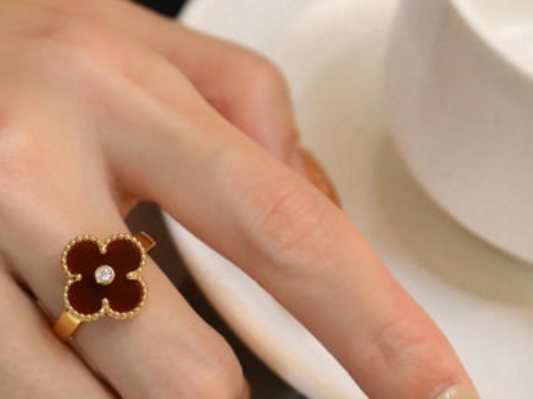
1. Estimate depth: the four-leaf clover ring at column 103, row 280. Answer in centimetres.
22.3 centimetres
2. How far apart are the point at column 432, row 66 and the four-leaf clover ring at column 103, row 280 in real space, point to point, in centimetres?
6.1 centimetres
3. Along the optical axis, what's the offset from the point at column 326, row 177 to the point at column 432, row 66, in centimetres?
-3.4 centimetres
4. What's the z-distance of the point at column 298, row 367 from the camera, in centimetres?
22.6 centimetres
